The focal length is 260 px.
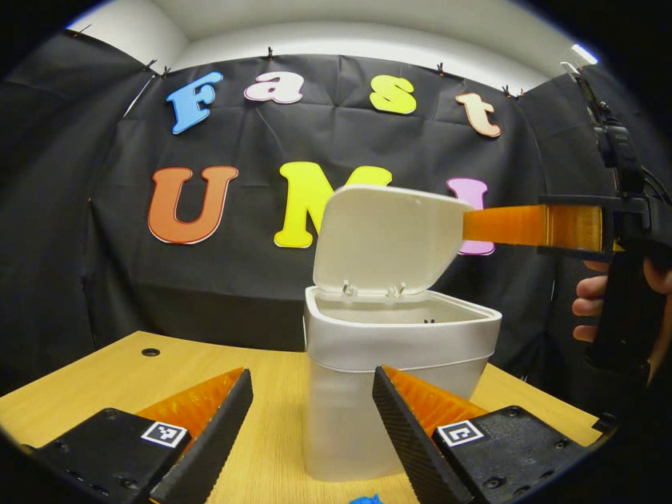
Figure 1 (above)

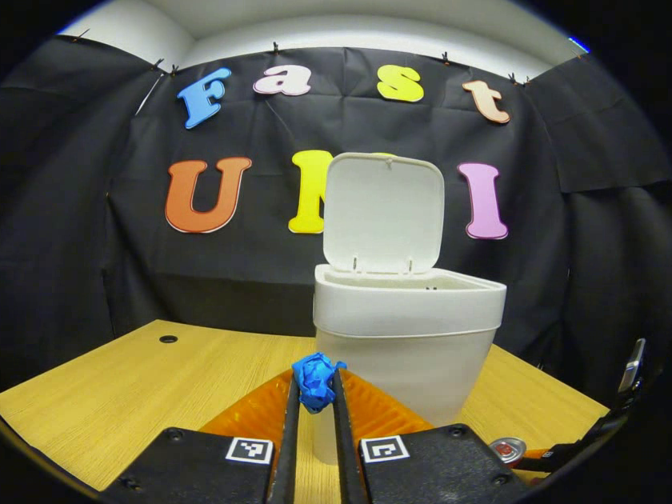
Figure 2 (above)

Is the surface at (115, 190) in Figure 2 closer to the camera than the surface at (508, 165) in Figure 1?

yes

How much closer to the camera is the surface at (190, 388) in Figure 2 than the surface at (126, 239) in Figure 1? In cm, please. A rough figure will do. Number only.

26

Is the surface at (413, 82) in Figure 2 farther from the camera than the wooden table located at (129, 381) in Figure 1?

yes

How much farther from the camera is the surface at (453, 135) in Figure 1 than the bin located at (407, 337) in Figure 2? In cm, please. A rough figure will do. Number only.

61

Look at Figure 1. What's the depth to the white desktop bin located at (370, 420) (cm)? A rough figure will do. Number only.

18

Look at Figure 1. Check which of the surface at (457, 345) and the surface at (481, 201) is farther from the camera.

surface at (481, 201)

